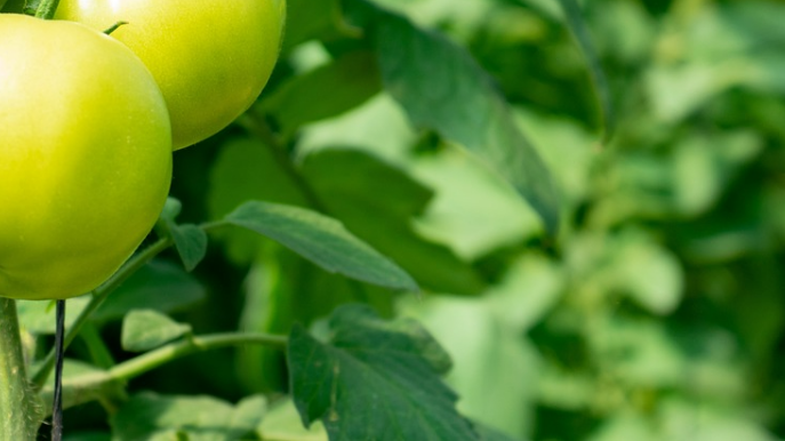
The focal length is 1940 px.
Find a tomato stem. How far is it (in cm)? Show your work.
Pixel: (153, 360)
Endpoints: (41, 399), (282, 336)
Size in the image = sqrt((282 - 41)**2 + (399 - 336)**2) = 249 px
Physical size ~ 7.2 cm
Depth = focal length * physical size / size in the image = 1940 * 7.2 / 249 = 56.1 cm
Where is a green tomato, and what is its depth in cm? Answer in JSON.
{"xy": [16, 152], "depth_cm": 41.4}
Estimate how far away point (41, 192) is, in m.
0.415
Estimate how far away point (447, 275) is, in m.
0.711
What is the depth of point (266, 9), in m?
0.465
